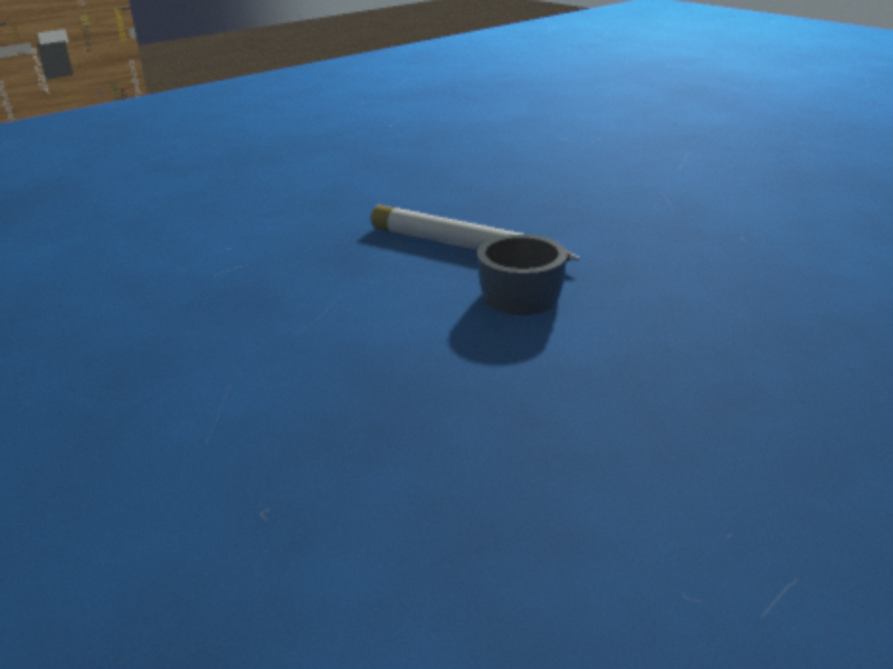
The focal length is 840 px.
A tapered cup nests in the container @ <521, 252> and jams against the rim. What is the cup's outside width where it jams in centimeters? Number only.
2.7

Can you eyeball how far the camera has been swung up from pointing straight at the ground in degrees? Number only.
59

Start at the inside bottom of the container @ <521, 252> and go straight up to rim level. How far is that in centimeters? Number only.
1.5

